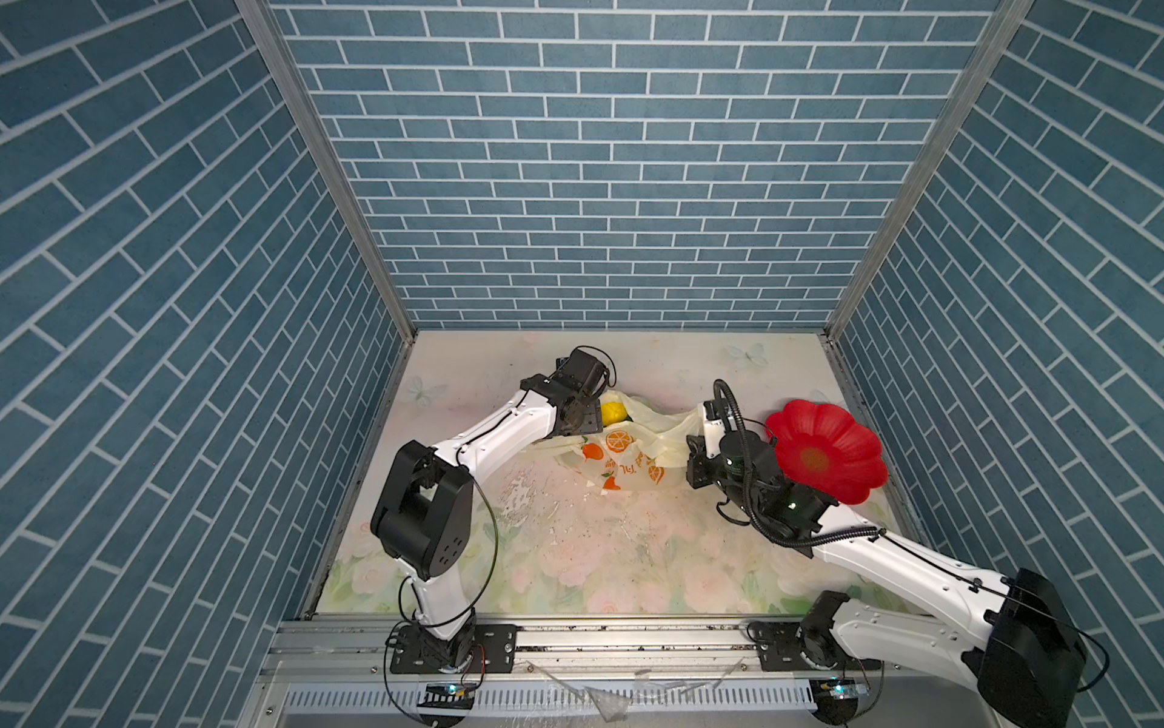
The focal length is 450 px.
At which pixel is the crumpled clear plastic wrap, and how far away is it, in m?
(602, 699), 0.711 m
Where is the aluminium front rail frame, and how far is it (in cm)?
(322, 673), 73.6 cm
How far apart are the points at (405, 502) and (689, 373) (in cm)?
79.9
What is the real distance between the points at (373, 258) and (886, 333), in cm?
122.8
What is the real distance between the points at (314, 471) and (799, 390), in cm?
108.7
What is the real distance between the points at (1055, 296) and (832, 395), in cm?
49.8
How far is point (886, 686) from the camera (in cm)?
70.1
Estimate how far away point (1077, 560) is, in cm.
63.2
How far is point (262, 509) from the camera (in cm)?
73.1
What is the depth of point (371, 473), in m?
0.968
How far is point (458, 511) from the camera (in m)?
0.472
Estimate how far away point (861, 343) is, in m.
1.159
